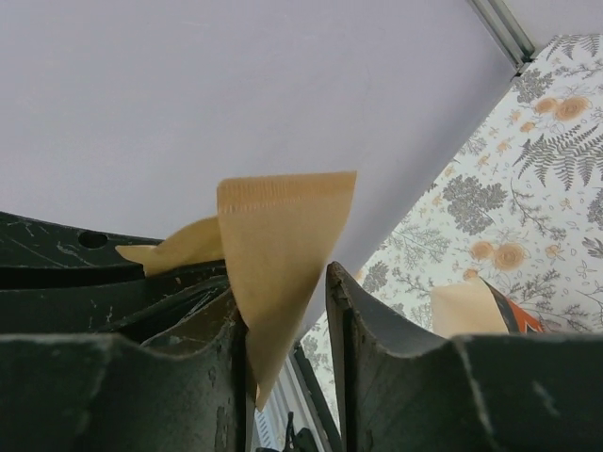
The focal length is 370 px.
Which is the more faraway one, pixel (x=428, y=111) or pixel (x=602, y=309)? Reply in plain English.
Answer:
Of pixel (x=428, y=111) and pixel (x=602, y=309), the more remote from the camera is pixel (x=428, y=111).
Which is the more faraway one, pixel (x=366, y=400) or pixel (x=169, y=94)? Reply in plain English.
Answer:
Of pixel (x=366, y=400) and pixel (x=169, y=94), the more remote from the camera is pixel (x=169, y=94).
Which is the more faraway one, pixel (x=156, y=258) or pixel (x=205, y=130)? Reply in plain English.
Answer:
Of pixel (x=156, y=258) and pixel (x=205, y=130), the more remote from the camera is pixel (x=205, y=130).
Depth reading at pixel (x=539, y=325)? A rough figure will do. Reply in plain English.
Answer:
From the lens, pixel (x=539, y=325) is about 411 millimeters away.
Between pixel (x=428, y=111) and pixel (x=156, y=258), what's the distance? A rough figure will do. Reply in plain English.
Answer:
The Euclidean distance from pixel (x=428, y=111) to pixel (x=156, y=258) measures 655 millimeters.
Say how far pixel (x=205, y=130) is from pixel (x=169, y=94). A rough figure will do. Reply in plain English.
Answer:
A straight line from pixel (x=205, y=130) to pixel (x=169, y=94) would be 73 millimeters long.
